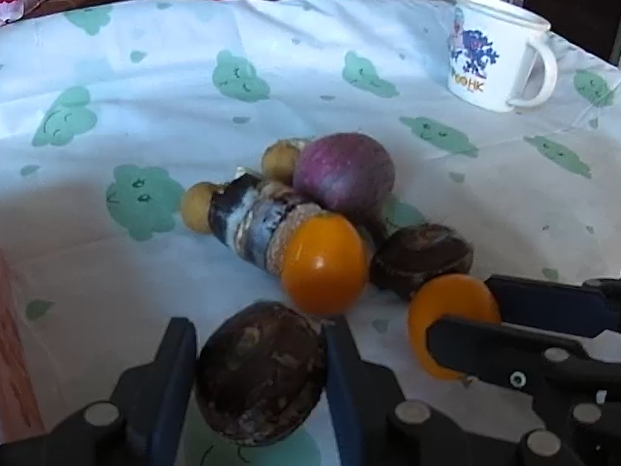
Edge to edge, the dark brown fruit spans 0.033 m.
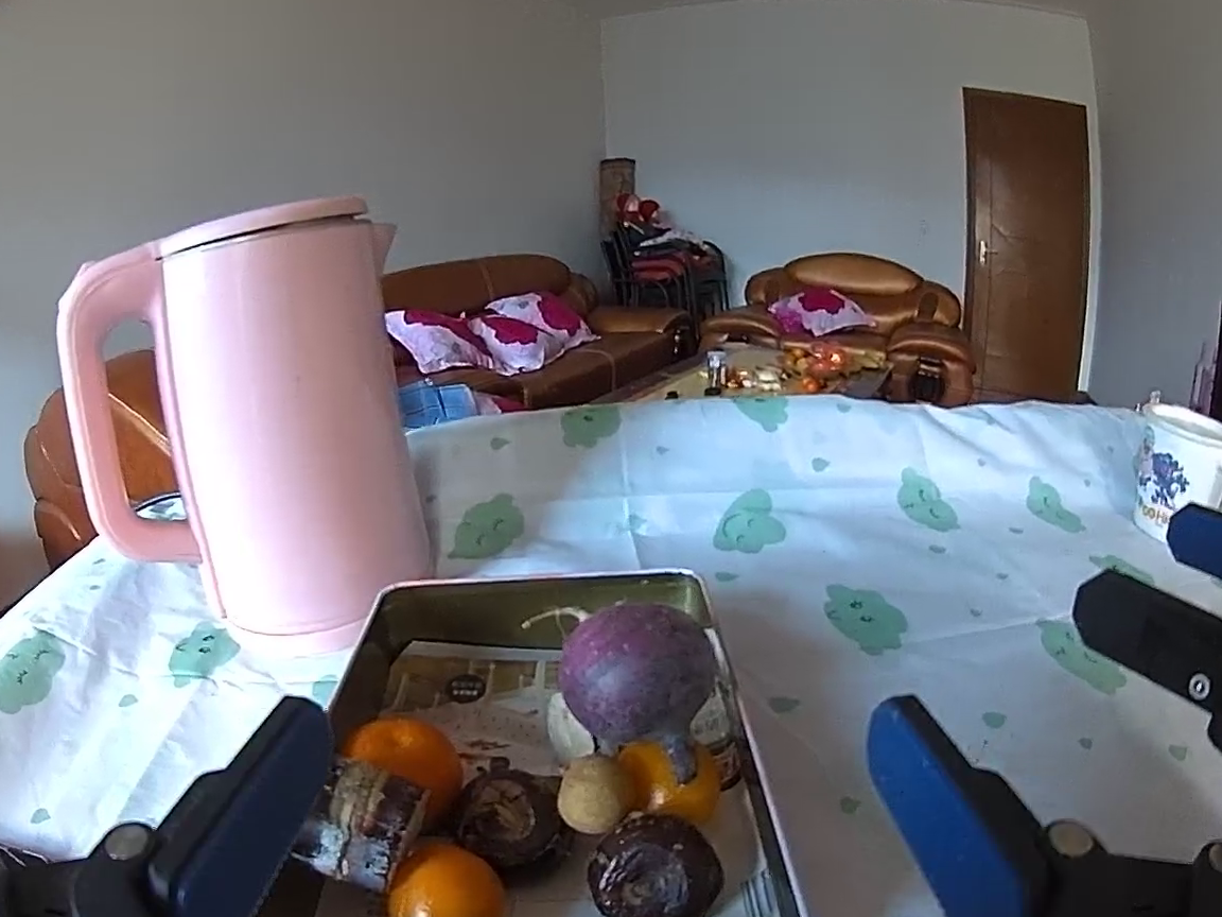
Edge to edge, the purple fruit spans 0.049 m.
